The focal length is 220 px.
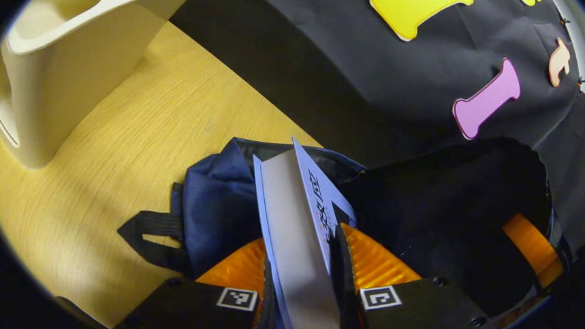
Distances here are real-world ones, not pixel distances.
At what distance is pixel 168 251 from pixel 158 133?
15.1cm

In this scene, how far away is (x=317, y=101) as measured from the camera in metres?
0.47

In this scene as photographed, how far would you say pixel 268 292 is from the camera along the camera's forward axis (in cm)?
7.9

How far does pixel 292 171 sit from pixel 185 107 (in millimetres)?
225

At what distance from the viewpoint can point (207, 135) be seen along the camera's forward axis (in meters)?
0.28

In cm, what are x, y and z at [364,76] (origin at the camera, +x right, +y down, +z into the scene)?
(15.0, -20.7, 39.8)

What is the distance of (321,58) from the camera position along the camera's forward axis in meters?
0.38

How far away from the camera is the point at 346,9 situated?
307 millimetres

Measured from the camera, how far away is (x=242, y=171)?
22.7cm

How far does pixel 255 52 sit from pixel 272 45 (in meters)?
0.04

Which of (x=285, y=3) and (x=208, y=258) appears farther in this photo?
(x=285, y=3)

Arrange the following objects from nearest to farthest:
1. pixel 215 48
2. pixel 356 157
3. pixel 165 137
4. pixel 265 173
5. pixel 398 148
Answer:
pixel 265 173
pixel 165 137
pixel 215 48
pixel 398 148
pixel 356 157

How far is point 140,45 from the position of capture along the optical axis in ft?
0.54

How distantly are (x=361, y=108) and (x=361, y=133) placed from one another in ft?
0.28

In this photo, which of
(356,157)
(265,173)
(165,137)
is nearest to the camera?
(265,173)

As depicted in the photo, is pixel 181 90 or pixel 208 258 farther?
pixel 181 90

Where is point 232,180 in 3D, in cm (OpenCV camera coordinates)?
(-6.4, 2.1, 22.3)

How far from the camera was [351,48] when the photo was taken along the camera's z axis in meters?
0.36

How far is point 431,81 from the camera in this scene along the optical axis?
38.0 centimetres

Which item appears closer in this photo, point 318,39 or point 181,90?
point 181,90

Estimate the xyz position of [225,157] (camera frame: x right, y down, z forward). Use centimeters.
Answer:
(-7.2, -0.8, 22.3)

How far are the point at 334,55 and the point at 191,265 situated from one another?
445 mm

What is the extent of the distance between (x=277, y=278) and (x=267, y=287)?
0.070ft
